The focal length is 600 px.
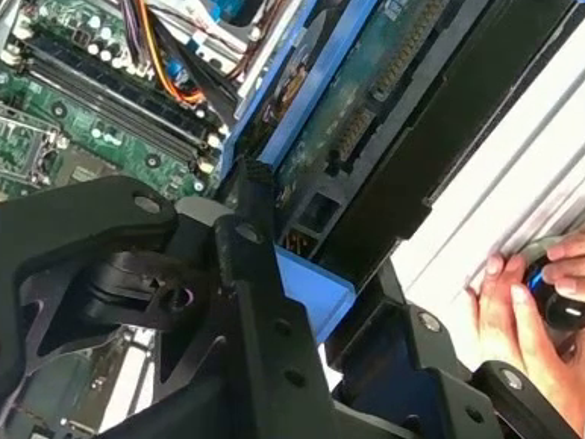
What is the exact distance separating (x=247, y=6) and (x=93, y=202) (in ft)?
0.50

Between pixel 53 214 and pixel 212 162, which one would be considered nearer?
pixel 53 214

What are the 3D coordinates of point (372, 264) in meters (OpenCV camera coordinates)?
(0.017, 0.010, 0.132)

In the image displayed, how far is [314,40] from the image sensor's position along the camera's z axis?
16.8cm

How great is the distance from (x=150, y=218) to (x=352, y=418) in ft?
0.16

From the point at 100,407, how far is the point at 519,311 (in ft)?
1.07

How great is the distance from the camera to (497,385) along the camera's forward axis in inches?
4.49

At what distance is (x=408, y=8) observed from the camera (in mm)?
120

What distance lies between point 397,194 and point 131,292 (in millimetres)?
58

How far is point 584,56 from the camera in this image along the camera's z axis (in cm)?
43.2

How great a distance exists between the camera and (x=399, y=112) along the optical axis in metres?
0.12

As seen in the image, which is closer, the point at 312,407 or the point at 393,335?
the point at 312,407

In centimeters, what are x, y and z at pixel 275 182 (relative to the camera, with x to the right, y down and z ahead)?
(-0.4, -0.9, 15.0)

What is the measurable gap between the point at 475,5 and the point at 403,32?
1.4 centimetres

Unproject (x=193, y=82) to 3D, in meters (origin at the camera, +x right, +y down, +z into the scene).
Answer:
(-0.064, -0.087, 0.387)

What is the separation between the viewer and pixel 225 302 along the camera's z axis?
0.10 meters

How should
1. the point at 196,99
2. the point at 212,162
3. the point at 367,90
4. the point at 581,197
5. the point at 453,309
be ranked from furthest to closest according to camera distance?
the point at 453,309 → the point at 581,197 → the point at 212,162 → the point at 196,99 → the point at 367,90

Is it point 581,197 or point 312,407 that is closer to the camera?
point 312,407

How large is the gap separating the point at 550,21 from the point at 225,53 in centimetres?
28.2

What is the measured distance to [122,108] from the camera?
0.42 metres

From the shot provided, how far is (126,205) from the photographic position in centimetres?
10.5

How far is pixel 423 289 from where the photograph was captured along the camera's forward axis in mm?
521

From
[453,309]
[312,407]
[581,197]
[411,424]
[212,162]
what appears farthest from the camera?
[453,309]
